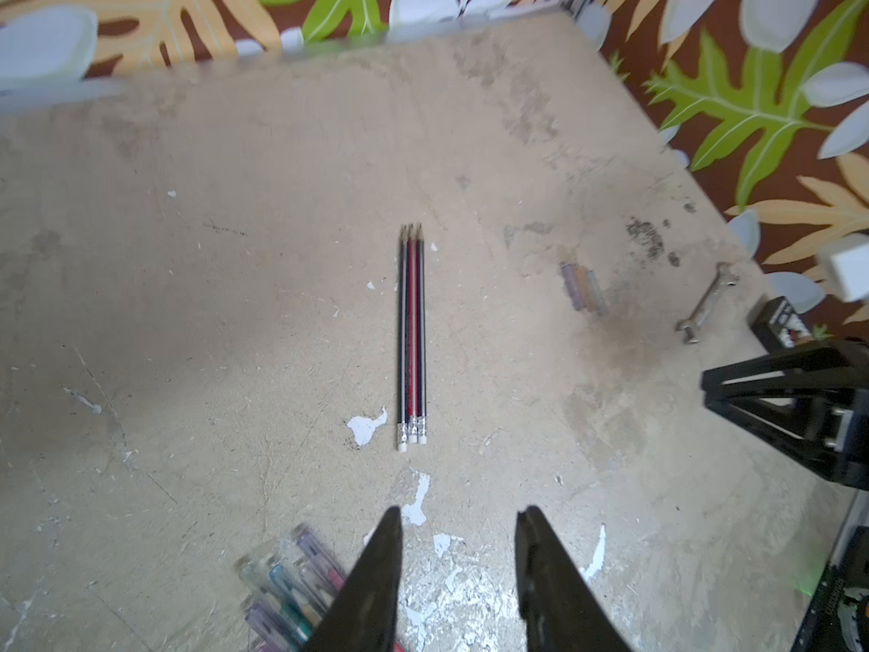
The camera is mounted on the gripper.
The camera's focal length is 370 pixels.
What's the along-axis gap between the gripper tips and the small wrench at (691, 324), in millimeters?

312 mm

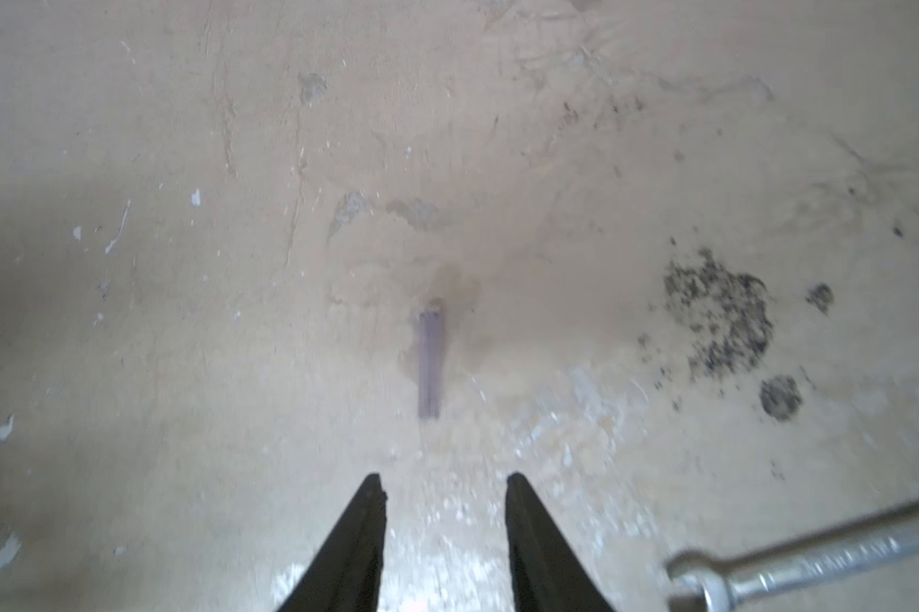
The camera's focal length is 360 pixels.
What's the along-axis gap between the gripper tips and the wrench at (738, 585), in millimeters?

26 mm

